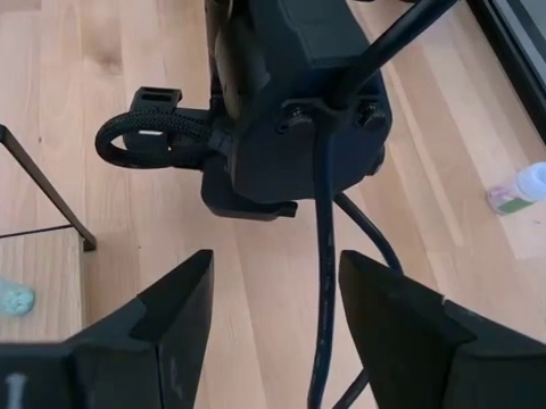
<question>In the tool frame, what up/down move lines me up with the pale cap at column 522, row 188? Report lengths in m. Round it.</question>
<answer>Move 0.05 metres down.</answer>
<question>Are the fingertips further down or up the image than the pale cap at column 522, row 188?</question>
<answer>The fingertips are further down in the image.</answer>
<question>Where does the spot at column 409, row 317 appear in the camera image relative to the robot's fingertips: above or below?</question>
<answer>The spot at column 409, row 317 appears below the robot's fingertips in the camera image.</answer>
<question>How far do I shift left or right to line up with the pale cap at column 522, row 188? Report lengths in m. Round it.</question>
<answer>About 0.27 metres right, I think.</answer>
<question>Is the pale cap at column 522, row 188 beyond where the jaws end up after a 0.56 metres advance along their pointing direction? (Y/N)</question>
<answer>N</answer>
